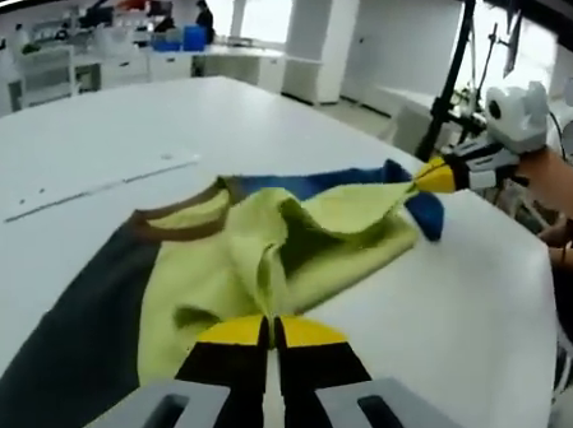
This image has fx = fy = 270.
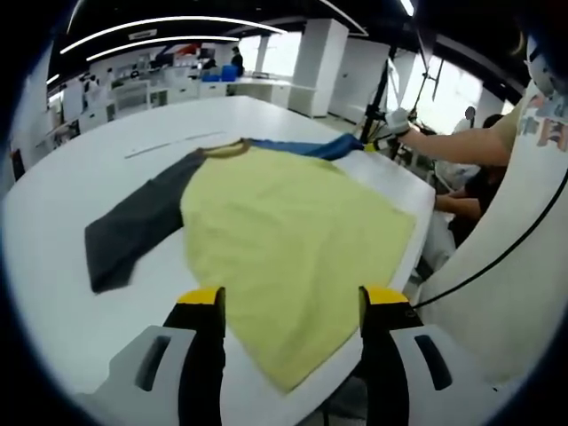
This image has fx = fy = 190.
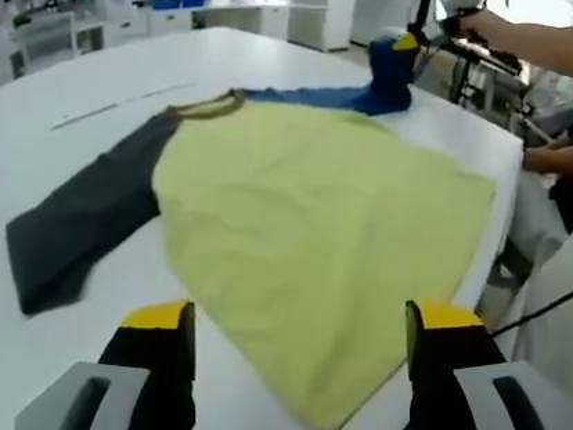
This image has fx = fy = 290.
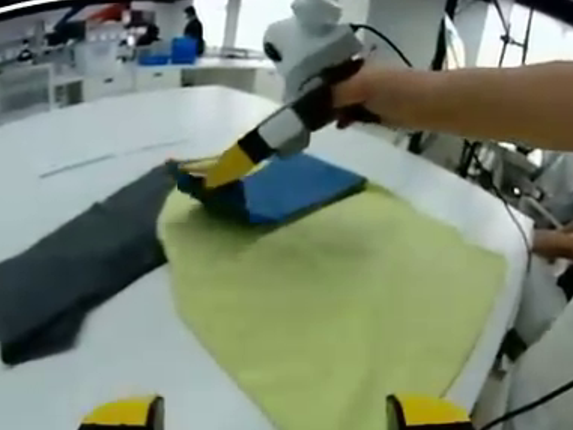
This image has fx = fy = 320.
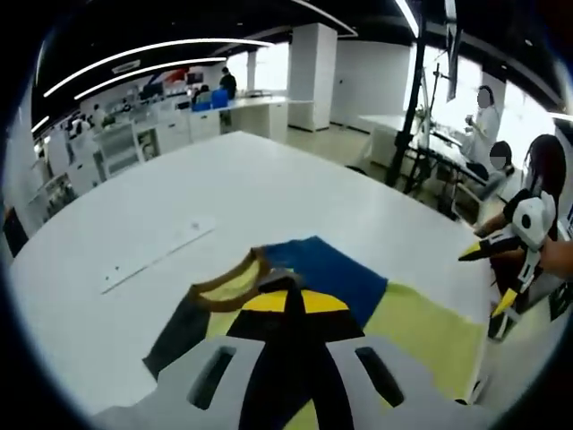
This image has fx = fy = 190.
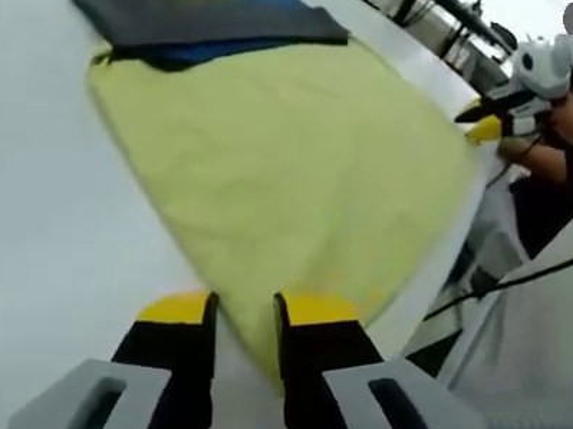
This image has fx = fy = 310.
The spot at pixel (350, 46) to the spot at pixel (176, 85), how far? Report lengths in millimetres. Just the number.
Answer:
266
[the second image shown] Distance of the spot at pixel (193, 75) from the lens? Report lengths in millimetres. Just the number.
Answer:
3726
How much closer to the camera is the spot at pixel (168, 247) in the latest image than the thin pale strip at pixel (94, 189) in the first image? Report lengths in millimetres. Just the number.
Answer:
138
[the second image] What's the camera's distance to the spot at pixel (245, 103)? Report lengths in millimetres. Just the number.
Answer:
828
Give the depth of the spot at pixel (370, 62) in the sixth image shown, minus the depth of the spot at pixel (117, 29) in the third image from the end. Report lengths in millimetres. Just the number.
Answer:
-4253
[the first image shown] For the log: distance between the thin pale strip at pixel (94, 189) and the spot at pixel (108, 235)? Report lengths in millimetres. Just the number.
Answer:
92
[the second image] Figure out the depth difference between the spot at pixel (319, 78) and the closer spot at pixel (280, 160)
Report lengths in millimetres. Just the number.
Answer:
2951
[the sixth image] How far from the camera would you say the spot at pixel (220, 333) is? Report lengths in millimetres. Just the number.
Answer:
127
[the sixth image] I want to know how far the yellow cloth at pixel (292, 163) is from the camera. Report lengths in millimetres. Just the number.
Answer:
195
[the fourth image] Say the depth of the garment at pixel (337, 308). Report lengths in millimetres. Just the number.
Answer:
248
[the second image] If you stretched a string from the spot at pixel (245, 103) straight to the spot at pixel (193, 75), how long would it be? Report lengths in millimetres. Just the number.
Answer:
5029
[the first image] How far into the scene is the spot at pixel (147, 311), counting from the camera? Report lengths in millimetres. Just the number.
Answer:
174
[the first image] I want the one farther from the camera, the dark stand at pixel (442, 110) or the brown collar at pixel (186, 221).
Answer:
dark stand
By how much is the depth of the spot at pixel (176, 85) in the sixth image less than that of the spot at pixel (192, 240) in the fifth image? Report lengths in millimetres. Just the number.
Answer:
129
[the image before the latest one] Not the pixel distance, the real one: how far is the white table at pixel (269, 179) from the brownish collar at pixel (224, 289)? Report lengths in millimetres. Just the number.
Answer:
333
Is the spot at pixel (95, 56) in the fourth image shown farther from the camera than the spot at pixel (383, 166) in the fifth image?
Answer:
No
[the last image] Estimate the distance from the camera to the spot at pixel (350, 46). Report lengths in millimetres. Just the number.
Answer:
355
